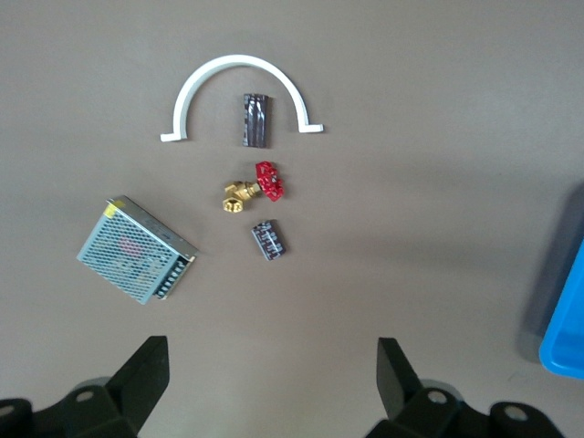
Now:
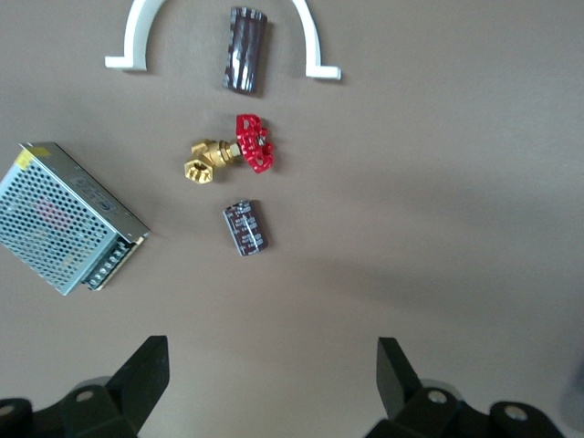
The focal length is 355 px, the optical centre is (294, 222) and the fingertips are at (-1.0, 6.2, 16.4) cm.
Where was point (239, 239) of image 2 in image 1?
[265, 249]
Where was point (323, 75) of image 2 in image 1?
[311, 130]
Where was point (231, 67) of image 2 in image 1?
[247, 132]
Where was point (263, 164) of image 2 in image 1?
[277, 195]
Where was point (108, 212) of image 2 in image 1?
[169, 240]
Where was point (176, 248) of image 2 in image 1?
[219, 261]
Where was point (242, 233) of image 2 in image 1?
[267, 244]
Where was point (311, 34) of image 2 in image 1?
[299, 103]
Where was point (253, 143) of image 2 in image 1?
[268, 182]
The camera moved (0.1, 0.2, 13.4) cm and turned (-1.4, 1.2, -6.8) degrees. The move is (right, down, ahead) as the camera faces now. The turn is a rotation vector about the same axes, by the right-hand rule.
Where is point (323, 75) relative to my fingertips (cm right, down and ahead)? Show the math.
Match in image 1: (311, 130)
Lens distortion: small
With the camera's turn undone = (311, 130) rotated by (1.4, -1.2, 6.8) degrees = (315, 123)
Shift in y = 123 − 75 = 48 px
Pixels from centre = 123 − 222 = -99 px
Depth = (focal length × move down − pixels from centre × move ahead) ÷ shift = (355 × 0.2 − (-99) × 13.4) ÷ 48 = (71 − (-1326.6)) ÷ 48 = 1397.6 ÷ 48 = 29.1 cm
Right of the camera = (x − centre x) × depth ÷ focal length = (323 − 294) × 29.1 ÷ 355 = 2.4 cm
Down from the camera = (y − centre y) × depth ÷ focal length = (75 − 222) × 29.1 ÷ 355 = -12.0 cm
From the fingertips = (right, down, depth) − fingertips = (2.4, -12.0, 29.1) − (-1.0, 6.2, 16.4) = (3.4, -18.2, 12.7) cm
Would the fingertips close on that exact spot? no
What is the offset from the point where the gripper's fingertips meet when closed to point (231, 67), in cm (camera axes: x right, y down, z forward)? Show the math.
Match in image 1: (247, 132)
Lens distortion: small
With the camera's turn undone = (247, 132) rotated by (1.4, -1.2, 6.8) degrees = (251, 117)
Shift in y = 117 − 67 = 50 px
Pixels from centre = 117 − 222 = -105 px
Depth = (focal length × move down − pixels from centre × move ahead) ÷ shift = (355 × 0.2 − (-105) × 13.4) ÷ 50 = (71 − (-1407)) ÷ 50 = 1478 ÷ 50 = 29.6 cm
Right of the camera ≈ -5.4 cm
Down from the camera ≈ -13.1 cm
From the fingertips = (right, down, depth) − fingertips = (-5.4, -13.1, 29.6) − (-1.0, 6.2, 16.4) = (-4.4, -19.3, 13.2) cm
Would the fingertips close on that exact spot? no
